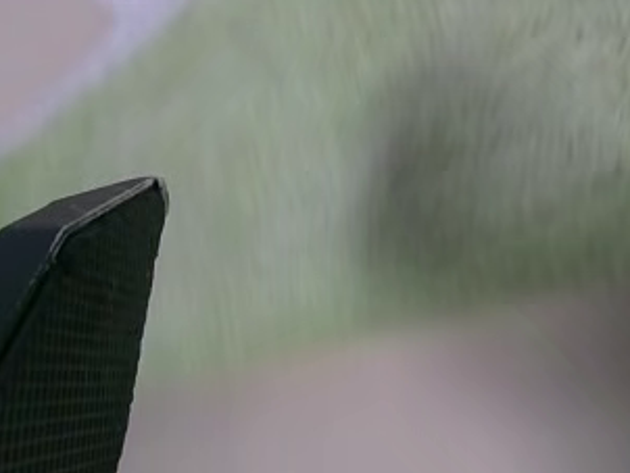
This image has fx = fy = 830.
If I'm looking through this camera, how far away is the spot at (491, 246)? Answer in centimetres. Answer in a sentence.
The spot at (491, 246) appears at a camera distance of 11.2 cm.

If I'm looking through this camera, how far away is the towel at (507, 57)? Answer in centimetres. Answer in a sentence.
The towel at (507, 57) appears at a camera distance of 11.1 cm.

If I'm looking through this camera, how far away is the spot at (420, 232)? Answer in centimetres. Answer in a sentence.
The spot at (420, 232) appears at a camera distance of 12.4 cm.

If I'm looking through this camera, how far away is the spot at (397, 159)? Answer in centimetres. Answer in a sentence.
The spot at (397, 159) appears at a camera distance of 13.1 cm.

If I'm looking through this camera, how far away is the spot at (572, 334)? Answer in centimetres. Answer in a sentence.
The spot at (572, 334) appears at a camera distance of 10.7 cm.

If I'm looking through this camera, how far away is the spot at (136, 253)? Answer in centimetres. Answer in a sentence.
The spot at (136, 253) appears at a camera distance of 9.5 cm.

